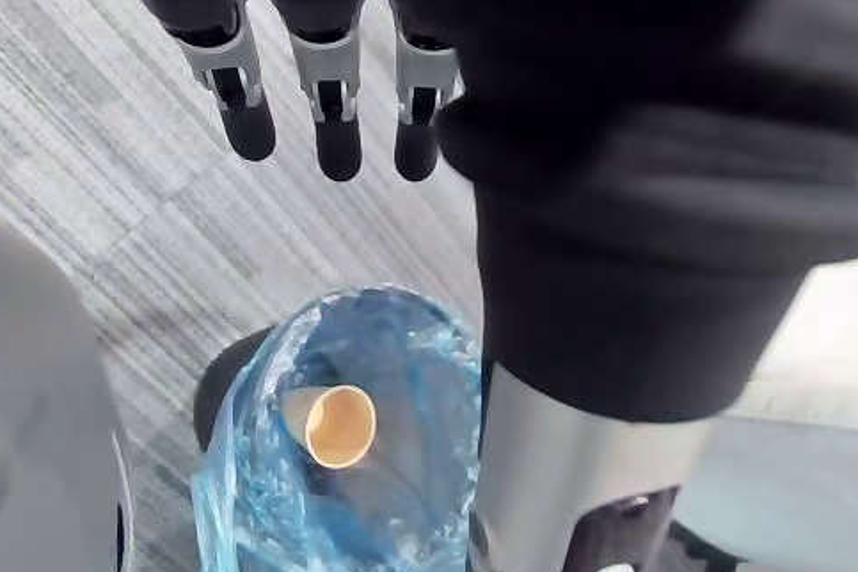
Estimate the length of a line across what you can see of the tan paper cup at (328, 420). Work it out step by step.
Actual span: about 7.7 cm
Edge pixels: (328, 388), (328, 468)
Apparent span = 468 - 388 = 80 px
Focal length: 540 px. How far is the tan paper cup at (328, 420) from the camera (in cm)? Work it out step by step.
Distance from the camera = focal length * actual span / apparent span = 540 * 7.7 / 80 = 52.0 cm
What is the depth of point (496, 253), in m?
0.068
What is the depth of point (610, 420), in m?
0.066
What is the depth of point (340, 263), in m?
0.676
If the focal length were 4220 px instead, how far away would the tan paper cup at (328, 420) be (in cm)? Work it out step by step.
Distance from the camera = focal length * actual span / apparent span = 4220 * 7.7 / 80 = 406.2 cm
